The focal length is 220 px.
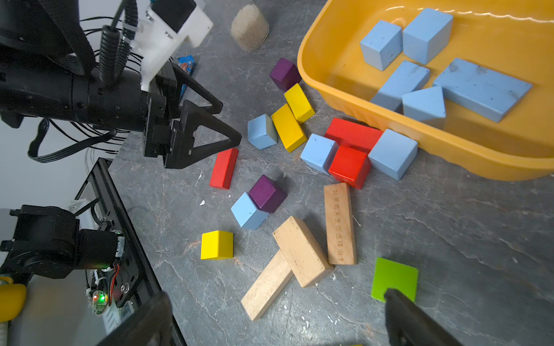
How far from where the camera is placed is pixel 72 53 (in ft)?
0.593

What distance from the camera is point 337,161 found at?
22.4 centimetres

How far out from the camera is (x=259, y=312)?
0.770 feet

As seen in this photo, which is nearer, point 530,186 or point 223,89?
point 530,186

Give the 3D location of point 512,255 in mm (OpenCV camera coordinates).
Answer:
(175, 57, 163)

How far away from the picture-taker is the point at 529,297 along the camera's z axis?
153 mm

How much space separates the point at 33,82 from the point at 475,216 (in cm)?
37.0

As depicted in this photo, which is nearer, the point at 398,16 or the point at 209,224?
the point at 398,16

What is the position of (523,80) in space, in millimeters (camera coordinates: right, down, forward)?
(209, -73, 187)

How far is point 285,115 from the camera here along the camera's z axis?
0.298m

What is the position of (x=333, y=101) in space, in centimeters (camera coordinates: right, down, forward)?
(6.0, -7.2, 23.8)

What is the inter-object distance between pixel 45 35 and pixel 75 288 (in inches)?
20.29

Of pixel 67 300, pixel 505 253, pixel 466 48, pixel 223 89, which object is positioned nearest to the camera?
pixel 505 253

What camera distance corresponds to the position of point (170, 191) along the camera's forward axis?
1.317 ft

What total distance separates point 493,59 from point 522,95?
49mm

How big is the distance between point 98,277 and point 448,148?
54.7cm

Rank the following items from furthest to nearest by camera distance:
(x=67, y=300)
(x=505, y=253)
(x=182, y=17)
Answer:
(x=67, y=300), (x=182, y=17), (x=505, y=253)

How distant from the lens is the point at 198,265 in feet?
1.031

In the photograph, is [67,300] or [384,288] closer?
[384,288]

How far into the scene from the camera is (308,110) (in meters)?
0.282

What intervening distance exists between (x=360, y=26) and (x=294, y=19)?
132 mm

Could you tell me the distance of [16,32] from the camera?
0.494 ft

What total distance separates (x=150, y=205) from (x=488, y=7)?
53.2 cm
